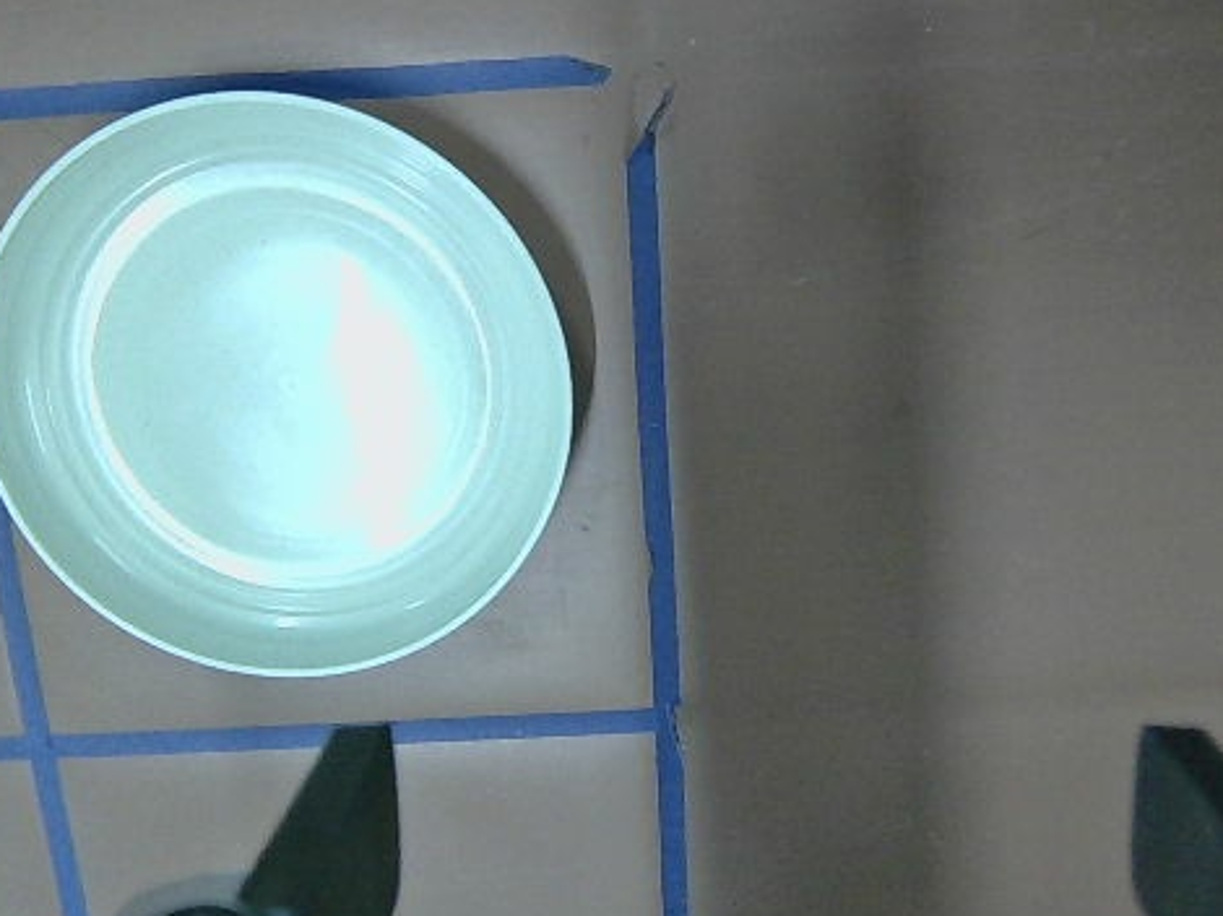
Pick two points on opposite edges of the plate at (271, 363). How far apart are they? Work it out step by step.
True size ≈ 19.7 cm
Edge pixels: (144, 635), (396, 130)
Apparent size = sqrt((396 - 144)^2 + (635 - 130)^2) = 564 px
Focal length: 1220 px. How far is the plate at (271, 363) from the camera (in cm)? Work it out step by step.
Depth = focal length * true size / apparent size = 1220 * 19.7 / 564 = 42.6 cm
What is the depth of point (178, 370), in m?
0.414
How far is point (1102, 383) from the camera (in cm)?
42.4
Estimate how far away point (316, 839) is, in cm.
11.6
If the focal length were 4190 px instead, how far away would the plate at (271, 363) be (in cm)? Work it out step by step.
Depth = focal length * true size / apparent size = 4190 * 19.7 / 564 = 146.4 cm
